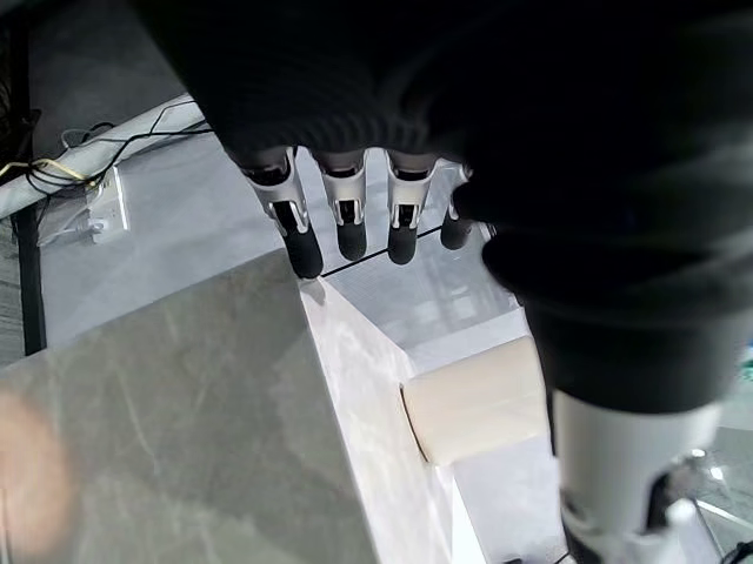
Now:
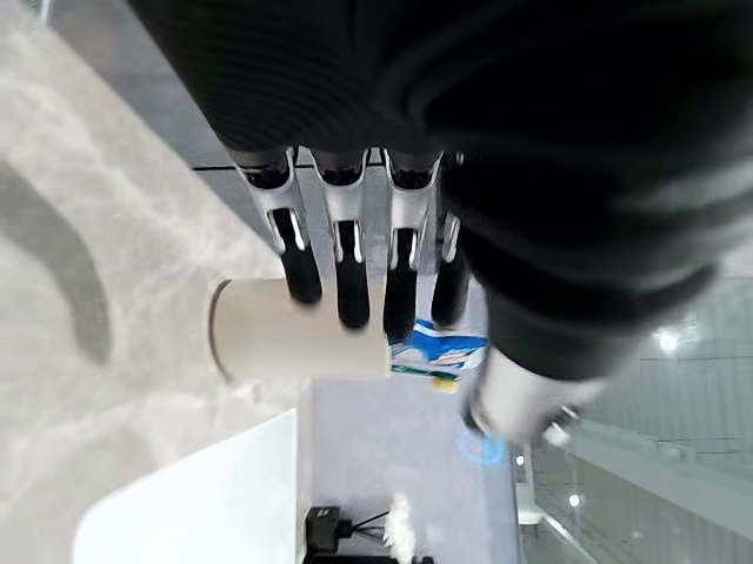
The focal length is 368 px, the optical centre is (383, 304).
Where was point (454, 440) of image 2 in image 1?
hidden
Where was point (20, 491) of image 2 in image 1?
out of view
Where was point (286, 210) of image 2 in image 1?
on the gripper
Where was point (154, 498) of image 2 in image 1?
out of view
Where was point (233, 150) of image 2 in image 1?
on the gripper
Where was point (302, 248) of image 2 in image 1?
on the gripper
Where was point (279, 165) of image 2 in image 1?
on the gripper
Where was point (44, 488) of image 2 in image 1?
out of view
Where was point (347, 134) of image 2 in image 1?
on the gripper
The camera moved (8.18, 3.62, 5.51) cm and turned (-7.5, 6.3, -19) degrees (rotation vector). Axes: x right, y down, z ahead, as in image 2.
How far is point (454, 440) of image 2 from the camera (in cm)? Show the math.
Match in image 1: hidden, so can't triangulate
Depth by eye ≈ 58.9 cm
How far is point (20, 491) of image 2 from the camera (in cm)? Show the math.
Match in image 1: out of view, so can't triangulate
Depth by eye ≈ 12.6 cm
